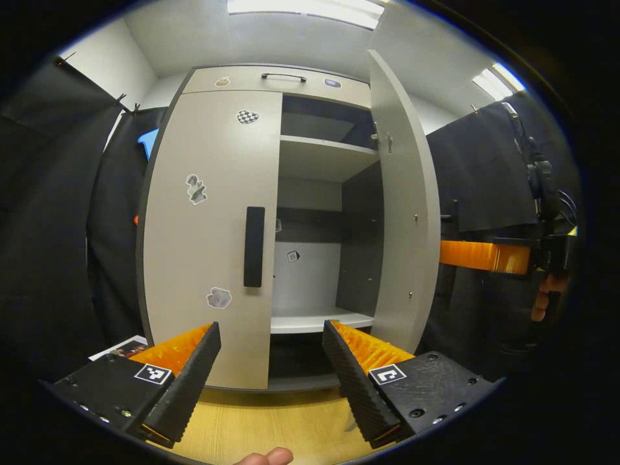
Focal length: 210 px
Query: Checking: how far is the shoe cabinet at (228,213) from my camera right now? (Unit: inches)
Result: 13.1 inches
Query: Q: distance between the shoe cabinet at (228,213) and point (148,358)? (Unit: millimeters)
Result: 299 millimeters
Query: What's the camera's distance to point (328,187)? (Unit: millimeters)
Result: 711 millimeters
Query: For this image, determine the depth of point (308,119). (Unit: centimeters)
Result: 51.1 centimeters
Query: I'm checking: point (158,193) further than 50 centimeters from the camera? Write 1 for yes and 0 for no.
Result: 0
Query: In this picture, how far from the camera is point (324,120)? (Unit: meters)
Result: 0.517 meters
